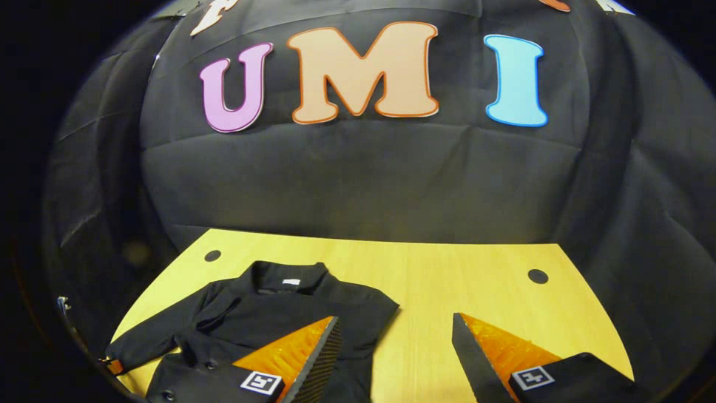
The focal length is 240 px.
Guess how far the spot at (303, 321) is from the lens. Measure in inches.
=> 13.5 inches from the camera.
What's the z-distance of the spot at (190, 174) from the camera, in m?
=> 0.553 meters from the camera.
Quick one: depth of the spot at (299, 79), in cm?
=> Depth: 47.6 centimeters.
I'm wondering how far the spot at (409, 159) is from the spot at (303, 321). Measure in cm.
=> Close to 43.8 centimeters.
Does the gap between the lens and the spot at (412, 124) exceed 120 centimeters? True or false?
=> False
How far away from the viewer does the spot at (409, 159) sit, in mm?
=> 547 millimeters or so.
